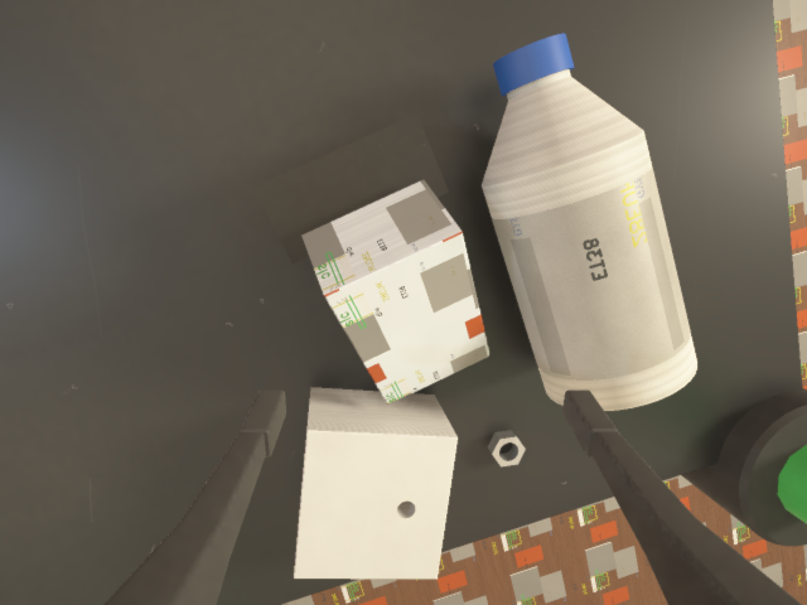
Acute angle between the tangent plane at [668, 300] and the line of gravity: 62°
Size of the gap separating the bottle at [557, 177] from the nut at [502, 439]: 3.5 centimeters
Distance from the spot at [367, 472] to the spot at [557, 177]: 14.1 centimeters
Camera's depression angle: 76°
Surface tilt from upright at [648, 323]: 85°
